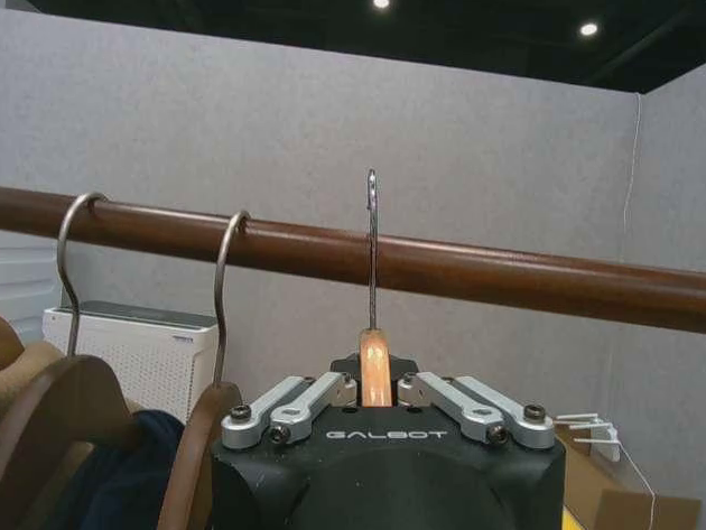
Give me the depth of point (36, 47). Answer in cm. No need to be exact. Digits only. 178
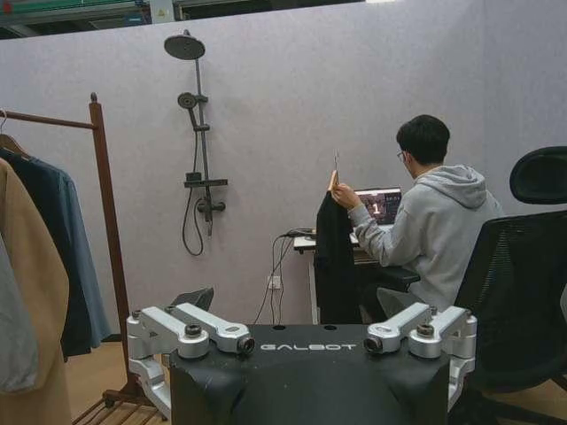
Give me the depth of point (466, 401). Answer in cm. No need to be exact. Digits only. 134
